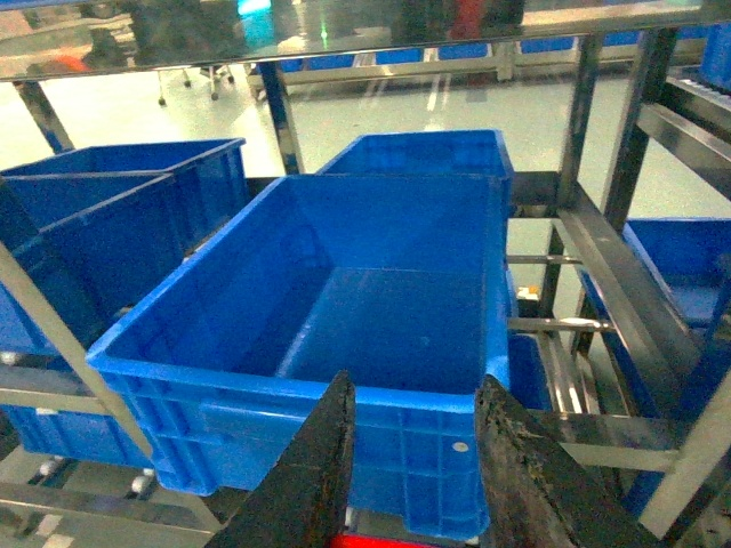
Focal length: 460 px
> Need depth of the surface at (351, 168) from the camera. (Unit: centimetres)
94.8 cm
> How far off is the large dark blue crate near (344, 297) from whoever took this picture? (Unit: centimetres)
69.7 cm
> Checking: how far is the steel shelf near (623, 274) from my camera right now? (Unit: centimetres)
69.5 cm
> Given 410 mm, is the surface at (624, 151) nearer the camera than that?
no
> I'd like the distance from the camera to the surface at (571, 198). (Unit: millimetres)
1005 mm
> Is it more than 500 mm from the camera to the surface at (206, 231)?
yes
